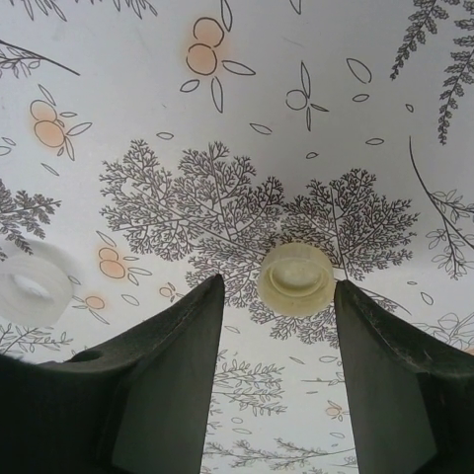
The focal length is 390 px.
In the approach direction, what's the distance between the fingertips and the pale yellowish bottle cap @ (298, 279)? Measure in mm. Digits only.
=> 6
